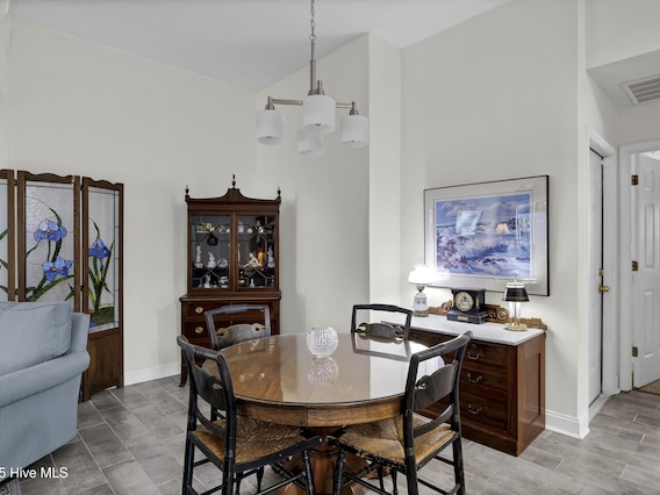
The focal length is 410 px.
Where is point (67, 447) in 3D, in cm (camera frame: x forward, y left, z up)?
(277, 175, -134)

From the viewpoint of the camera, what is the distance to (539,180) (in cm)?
296

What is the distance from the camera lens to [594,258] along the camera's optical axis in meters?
3.47

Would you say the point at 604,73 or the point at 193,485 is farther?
the point at 604,73

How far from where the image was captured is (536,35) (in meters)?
3.02

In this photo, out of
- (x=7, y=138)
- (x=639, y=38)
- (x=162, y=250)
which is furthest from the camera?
(x=162, y=250)

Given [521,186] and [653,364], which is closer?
[521,186]

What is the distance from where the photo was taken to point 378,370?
75.9 inches

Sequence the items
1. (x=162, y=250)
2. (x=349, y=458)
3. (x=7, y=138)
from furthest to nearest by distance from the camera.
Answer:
(x=162, y=250) > (x=7, y=138) > (x=349, y=458)

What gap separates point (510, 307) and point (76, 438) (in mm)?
3269

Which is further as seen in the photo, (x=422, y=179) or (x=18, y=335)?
(x=422, y=179)

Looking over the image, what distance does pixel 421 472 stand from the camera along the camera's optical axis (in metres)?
2.45

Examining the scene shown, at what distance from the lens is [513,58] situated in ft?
10.3

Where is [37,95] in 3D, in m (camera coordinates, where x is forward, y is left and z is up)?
(3.62, 2.55, 1.32)

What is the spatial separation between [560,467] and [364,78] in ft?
10.8

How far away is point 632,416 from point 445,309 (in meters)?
1.63

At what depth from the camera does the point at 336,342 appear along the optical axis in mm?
2174

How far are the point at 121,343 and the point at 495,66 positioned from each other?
4116mm

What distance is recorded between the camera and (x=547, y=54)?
9.70ft

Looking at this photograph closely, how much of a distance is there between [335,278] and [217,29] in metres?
2.49

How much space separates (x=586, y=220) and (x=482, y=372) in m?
1.34

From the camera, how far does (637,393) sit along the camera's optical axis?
367 centimetres

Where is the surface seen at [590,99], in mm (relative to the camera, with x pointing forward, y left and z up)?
(3042, -1952, 1108)
